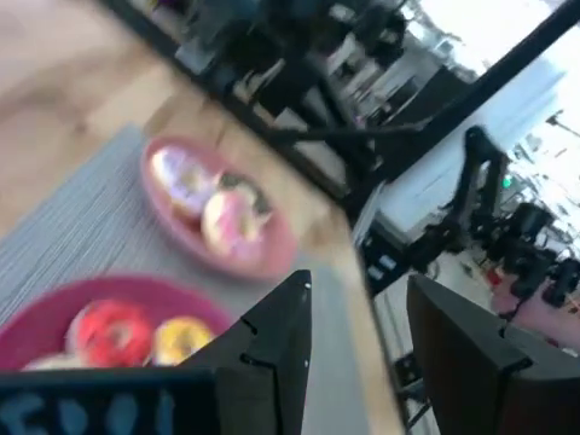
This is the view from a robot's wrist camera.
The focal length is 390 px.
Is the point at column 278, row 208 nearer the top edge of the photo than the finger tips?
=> yes
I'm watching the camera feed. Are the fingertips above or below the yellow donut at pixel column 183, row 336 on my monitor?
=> above
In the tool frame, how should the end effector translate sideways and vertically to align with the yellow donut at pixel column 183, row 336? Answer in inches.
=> 4.5 inches to the left; 4.6 inches down
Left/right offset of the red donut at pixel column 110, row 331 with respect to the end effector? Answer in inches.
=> 5.7 inches to the left
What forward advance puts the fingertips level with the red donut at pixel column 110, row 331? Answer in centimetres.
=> 10.2 centimetres
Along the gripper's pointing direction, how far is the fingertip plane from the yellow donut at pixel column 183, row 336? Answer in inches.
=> 5.3 inches
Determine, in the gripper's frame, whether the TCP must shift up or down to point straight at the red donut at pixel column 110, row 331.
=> down
